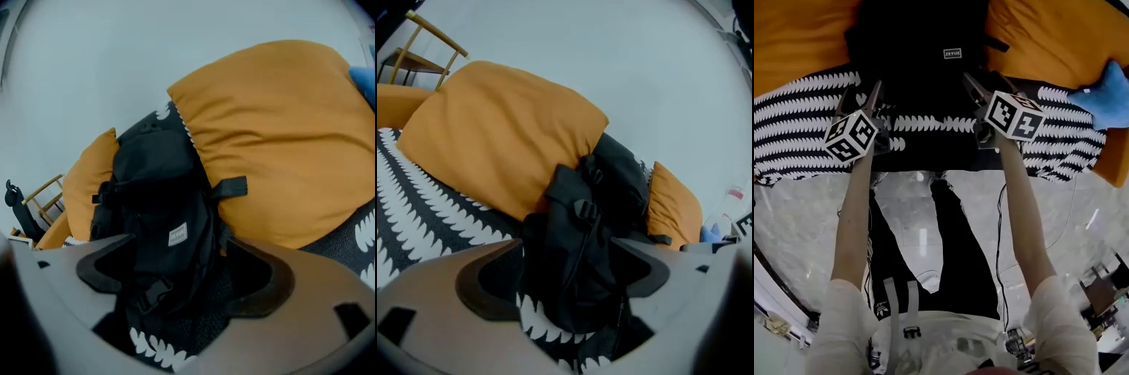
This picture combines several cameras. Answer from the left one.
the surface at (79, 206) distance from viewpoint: 31.5 centimetres
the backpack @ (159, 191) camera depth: 23.3 centimetres
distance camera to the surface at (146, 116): 32.7 centimetres
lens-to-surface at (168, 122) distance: 27.1 centimetres
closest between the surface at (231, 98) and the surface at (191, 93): The surface at (231, 98)
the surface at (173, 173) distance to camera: 21.6 centimetres
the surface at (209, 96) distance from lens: 15.4 centimetres
